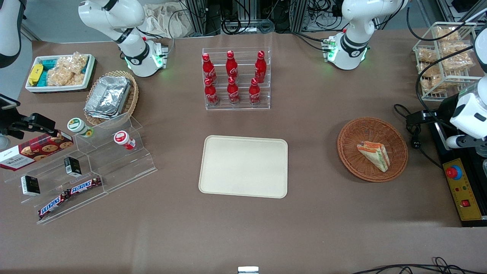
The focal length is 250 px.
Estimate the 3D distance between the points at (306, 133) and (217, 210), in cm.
52.2
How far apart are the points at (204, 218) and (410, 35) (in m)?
1.391
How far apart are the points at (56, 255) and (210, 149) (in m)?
0.735
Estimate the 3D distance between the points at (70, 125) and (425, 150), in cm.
145.5
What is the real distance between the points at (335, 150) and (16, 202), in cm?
140.4
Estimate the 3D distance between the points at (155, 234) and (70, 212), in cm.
38.5
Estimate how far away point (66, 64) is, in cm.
124.9
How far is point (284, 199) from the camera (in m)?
1.027
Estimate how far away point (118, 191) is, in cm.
107.0
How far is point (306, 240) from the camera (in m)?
0.968
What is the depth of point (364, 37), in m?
1.063
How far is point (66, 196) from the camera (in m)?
1.030
